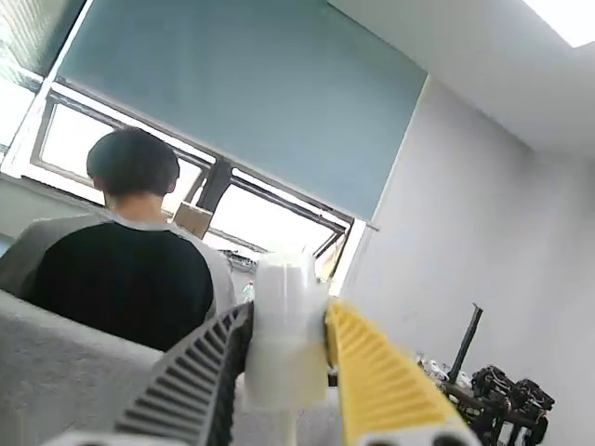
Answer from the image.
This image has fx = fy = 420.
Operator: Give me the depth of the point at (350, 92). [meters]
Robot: Approximately 2.47 m
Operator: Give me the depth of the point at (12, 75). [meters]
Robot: Approximately 1.86 m
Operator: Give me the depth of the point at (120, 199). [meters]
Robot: Approximately 0.87 m
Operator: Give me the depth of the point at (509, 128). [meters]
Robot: Approximately 3.01 m
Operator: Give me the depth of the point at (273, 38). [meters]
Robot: Approximately 2.26 m
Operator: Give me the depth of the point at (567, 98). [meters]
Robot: Approximately 2.44 m
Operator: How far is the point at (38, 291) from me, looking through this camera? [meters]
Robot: Approximately 0.76 m
